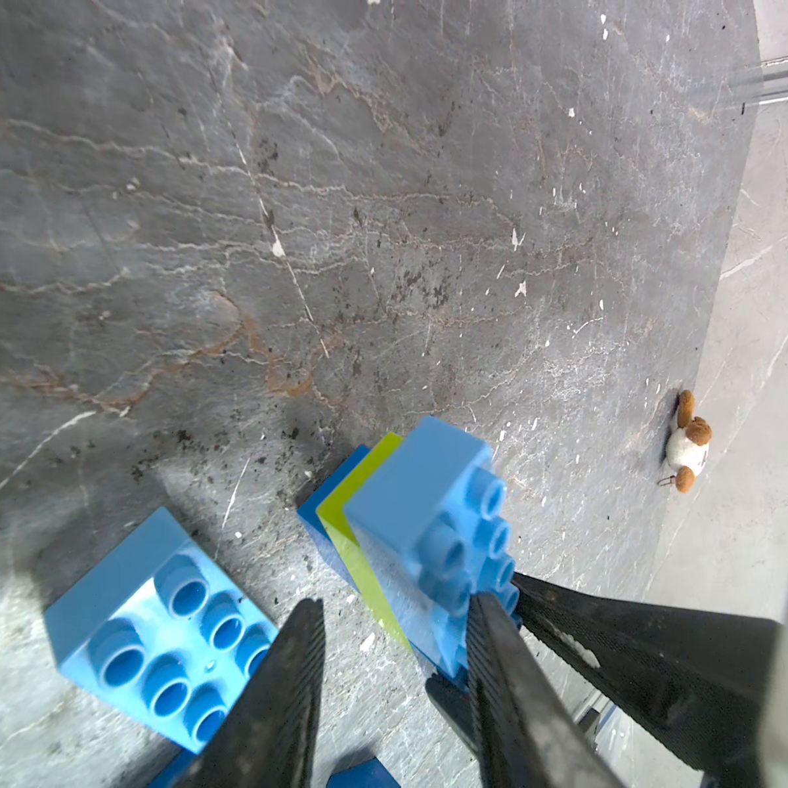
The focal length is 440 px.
Along the image's vertical axis, the small blue brick at [307, 513] is displaced from the blue square studded brick at [158, 635] in this direction: up.
To reach the blue square studded brick at [158, 635], the small blue brick at [307, 513] would have to move horizontally in the image, toward the left.
